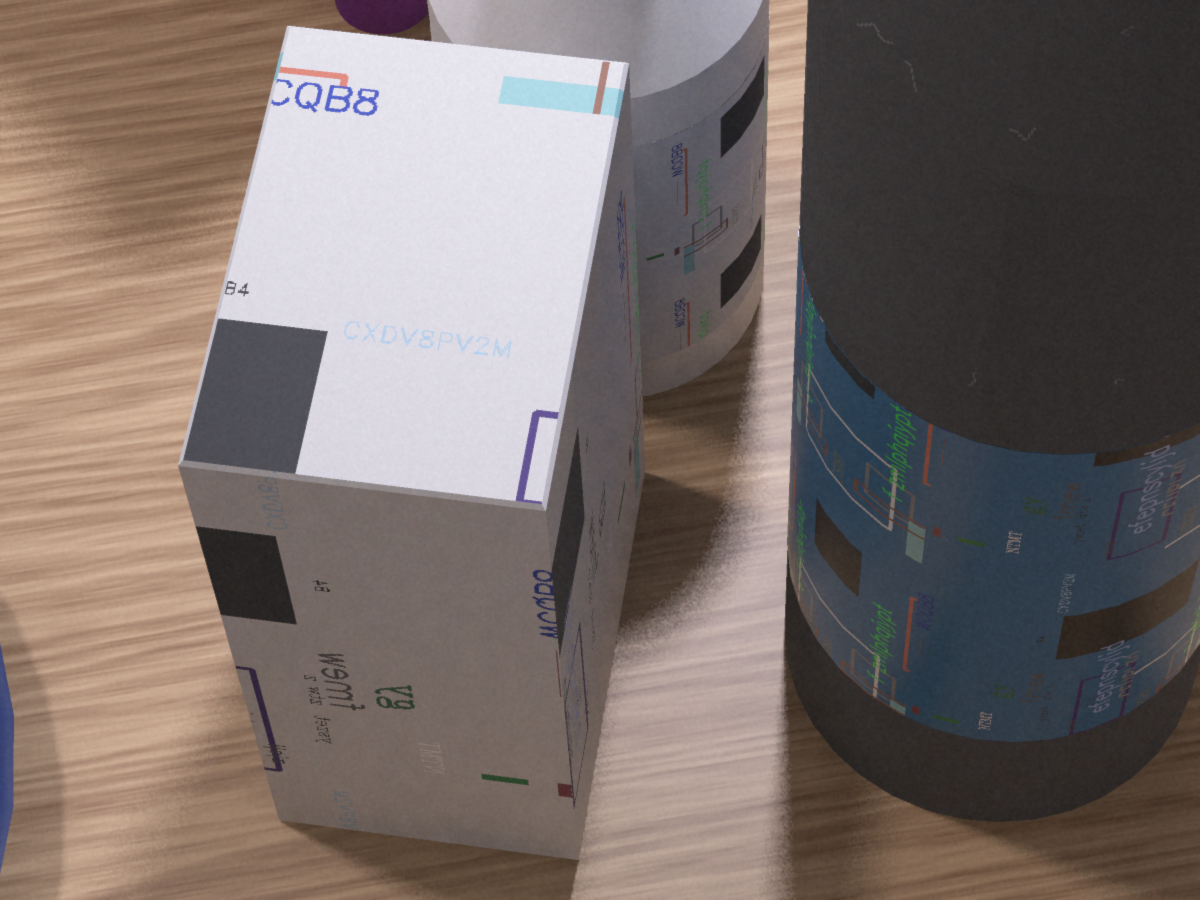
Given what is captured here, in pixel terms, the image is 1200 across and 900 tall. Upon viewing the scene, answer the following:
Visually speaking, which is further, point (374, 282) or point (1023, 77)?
point (374, 282)

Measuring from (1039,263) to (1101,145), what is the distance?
2.8cm

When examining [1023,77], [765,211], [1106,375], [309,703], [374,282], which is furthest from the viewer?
[765,211]

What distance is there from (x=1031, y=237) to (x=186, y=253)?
0.310 m

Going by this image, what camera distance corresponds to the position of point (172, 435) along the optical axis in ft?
2.471

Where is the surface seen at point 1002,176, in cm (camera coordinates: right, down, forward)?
(6.0, -4.0, 50.1)

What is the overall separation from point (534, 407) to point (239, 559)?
0.211ft

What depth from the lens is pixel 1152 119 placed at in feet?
1.617

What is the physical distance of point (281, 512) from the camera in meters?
0.583

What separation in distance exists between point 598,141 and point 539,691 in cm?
10.4

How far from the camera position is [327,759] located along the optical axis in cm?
67.4

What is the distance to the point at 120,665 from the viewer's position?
2.381 ft

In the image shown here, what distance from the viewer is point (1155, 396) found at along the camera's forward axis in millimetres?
554

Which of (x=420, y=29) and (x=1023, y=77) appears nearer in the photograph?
(x=1023, y=77)

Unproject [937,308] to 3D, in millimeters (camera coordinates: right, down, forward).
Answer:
(54, -23, 540)

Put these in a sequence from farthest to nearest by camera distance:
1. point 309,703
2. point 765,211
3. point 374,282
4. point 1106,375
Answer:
point 765,211
point 309,703
point 374,282
point 1106,375

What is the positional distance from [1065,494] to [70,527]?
255 mm

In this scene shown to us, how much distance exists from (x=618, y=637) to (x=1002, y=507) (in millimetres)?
158

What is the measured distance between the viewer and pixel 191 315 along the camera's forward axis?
2.522 feet

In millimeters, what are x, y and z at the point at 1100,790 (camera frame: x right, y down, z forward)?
(103, 70, 700)

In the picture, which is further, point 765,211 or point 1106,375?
point 765,211

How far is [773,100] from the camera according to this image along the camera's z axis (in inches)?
31.22

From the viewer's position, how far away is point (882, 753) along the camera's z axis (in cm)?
69.1
